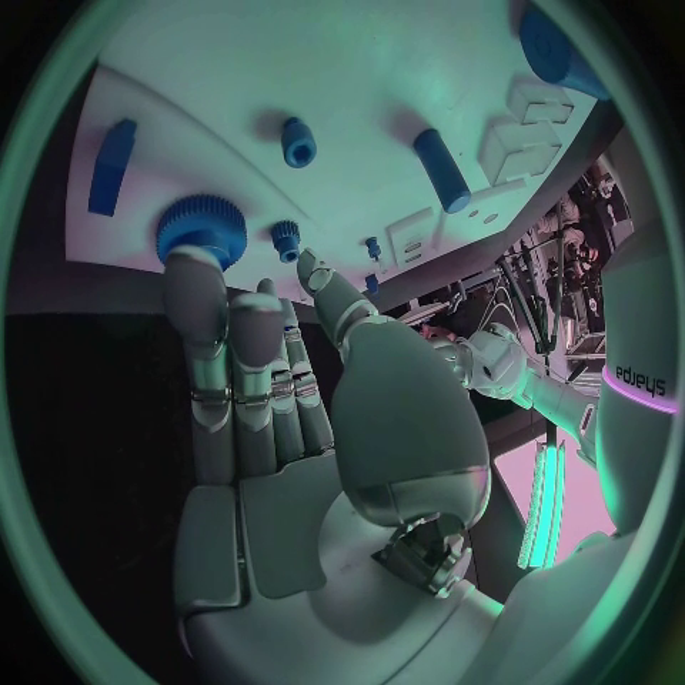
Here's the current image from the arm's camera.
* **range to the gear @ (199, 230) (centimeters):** 9.0
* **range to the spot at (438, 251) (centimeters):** 29.2
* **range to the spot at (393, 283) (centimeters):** 42.4
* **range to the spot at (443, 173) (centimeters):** 8.7
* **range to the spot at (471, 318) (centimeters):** 148.0
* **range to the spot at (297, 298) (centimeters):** 31.0
